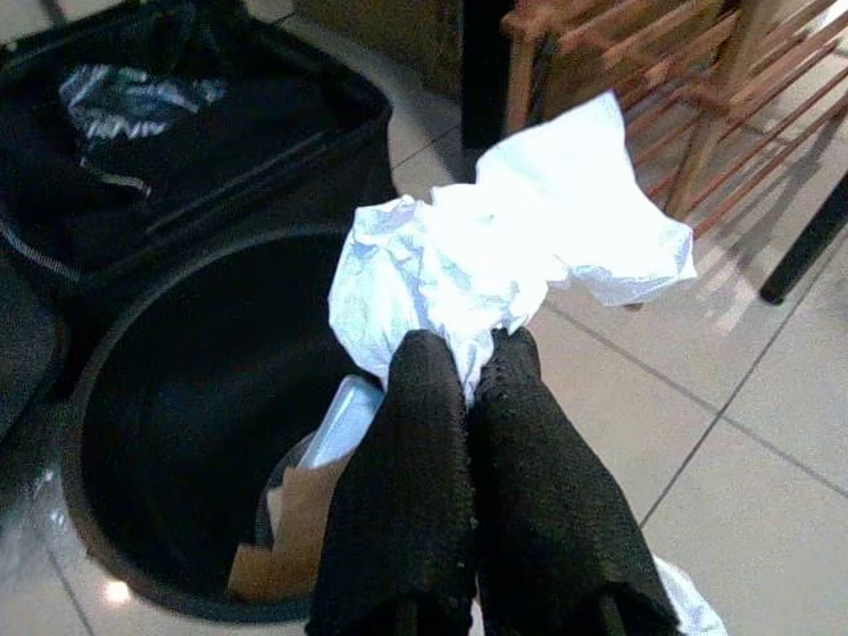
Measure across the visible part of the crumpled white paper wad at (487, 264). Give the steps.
Physical span ≈ 7.2 cm
Edge pixels: (341, 344), (637, 183)
Span in pixels = √((637 - 341)² + (344 - 183)²) = 337 px
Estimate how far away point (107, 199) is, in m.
0.47
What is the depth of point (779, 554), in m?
0.47
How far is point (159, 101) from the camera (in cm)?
70.5
